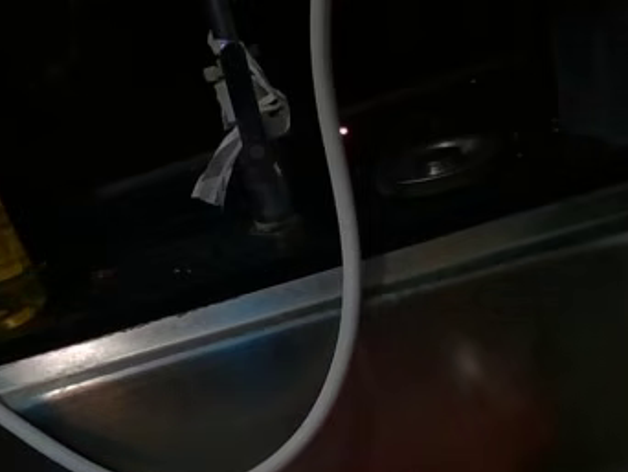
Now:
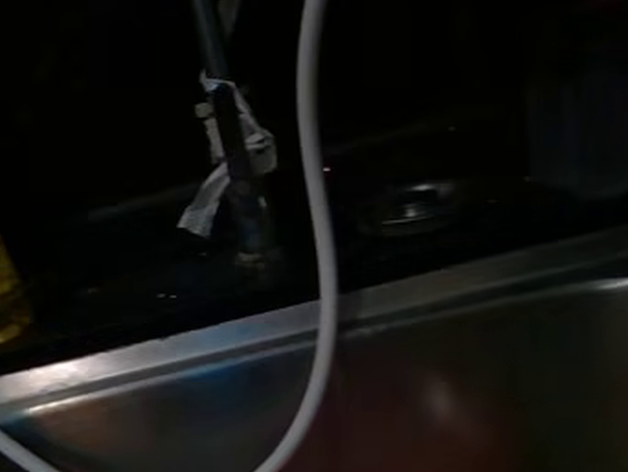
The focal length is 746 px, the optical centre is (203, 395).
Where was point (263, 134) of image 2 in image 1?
[275, 95]
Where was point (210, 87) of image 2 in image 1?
[218, 48]
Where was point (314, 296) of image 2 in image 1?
[336, 263]
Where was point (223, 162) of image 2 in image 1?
[234, 127]
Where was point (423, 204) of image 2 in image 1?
[446, 161]
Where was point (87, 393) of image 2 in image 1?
[105, 375]
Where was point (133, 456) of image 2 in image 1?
[155, 437]
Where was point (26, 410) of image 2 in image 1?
[44, 395]
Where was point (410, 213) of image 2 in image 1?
[433, 172]
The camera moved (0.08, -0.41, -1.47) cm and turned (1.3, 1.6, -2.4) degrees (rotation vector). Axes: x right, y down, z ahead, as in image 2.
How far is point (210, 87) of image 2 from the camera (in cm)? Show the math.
Same point in image 1: (218, 48)
Lens distortion: small
With the camera's turn undone = (218, 48) rotated by (-1.3, -1.6, 2.4) degrees = (211, 69)
Parallax in y = 69 - 87 = -18 px
Pixels from centre = 69 - 395 = -326 px
Depth = (focal length × move down - pixels from centre × move ahead) / parallax = (746 × (-0.41) - (-326) × (-1.47)) / (-18) = (-305.86 - 479.22) / (-18) = -785.08 / (-18) = 43.6 cm
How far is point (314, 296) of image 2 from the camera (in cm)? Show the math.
Same point in image 1: (336, 263)
Lens distortion: small
With the camera's turn undone = (336, 263) rotated by (-1.3, -1.6, 2.4) degrees = (319, 286)
Parallax in y = 286 - 296 = -10 px
Pixels from centre = 286 - 395 = -109 px
Depth = (focal length × move down - pixels from centre × move ahead) / parallax = (746 × (-0.41) - (-109) × (-1.47)) / (-10) = (-305.86 - 160.23) / (-10) = -466.09 / (-10) = 46.6 cm
